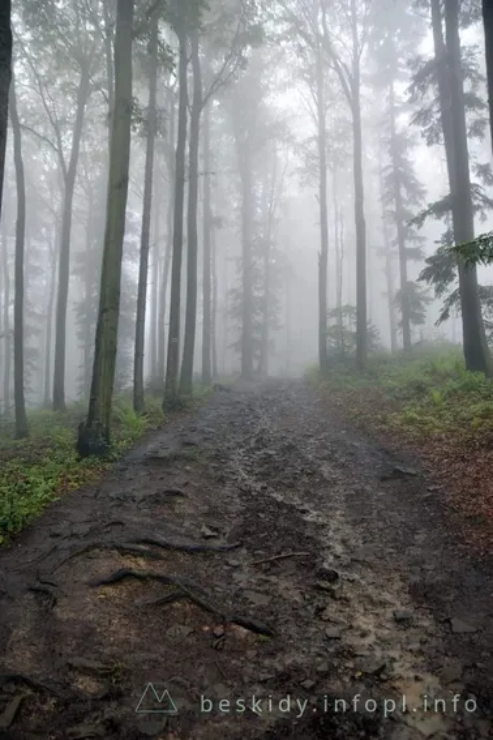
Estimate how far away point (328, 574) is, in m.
4.586
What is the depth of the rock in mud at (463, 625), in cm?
368.4
